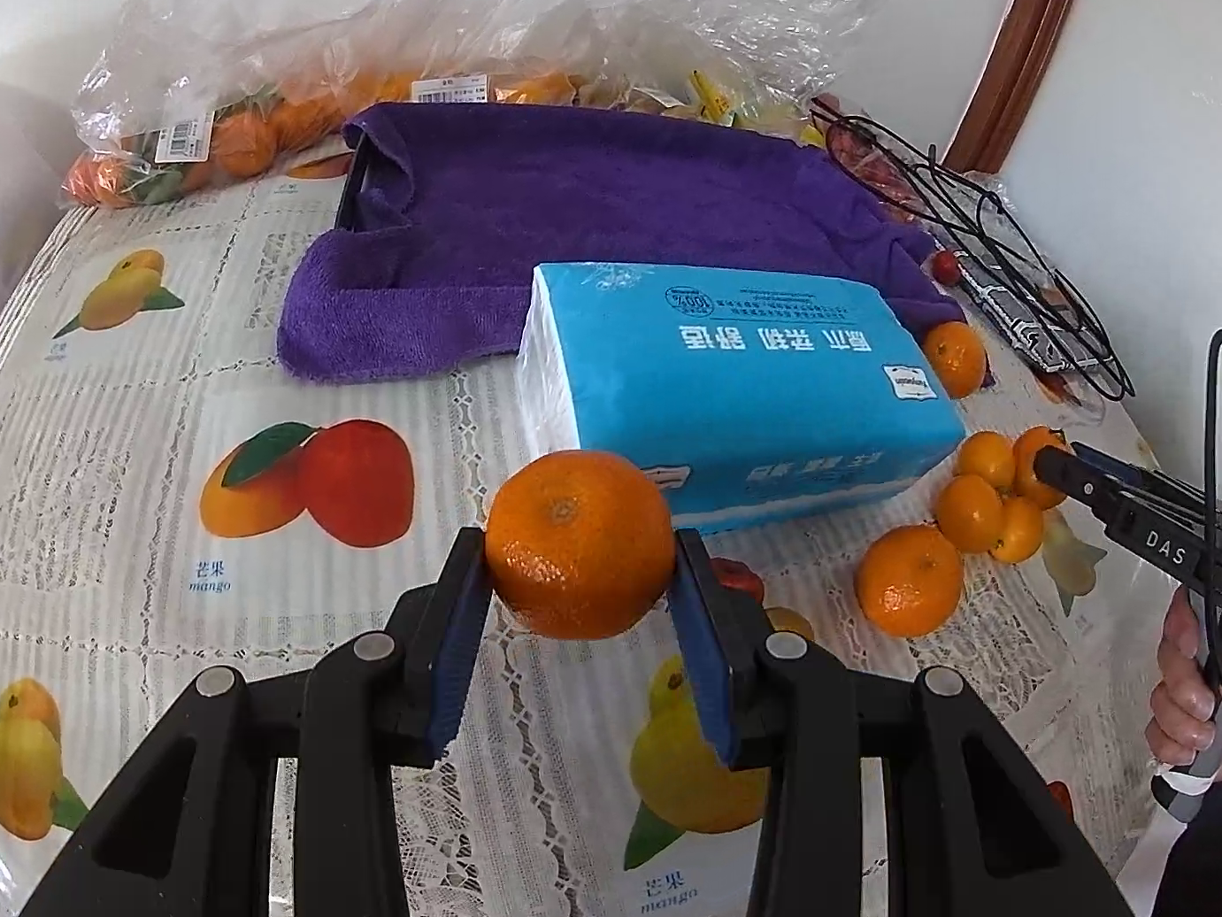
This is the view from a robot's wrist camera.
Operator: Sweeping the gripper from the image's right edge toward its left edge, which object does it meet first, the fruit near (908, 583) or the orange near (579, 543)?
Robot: the fruit
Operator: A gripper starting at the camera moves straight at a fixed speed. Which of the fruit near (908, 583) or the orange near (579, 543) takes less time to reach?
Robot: the orange
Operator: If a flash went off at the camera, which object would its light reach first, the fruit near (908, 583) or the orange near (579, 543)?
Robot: the orange
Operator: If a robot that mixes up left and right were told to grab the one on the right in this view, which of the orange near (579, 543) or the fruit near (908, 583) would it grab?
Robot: the orange
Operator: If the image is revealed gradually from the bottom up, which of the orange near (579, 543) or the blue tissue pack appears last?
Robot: the blue tissue pack
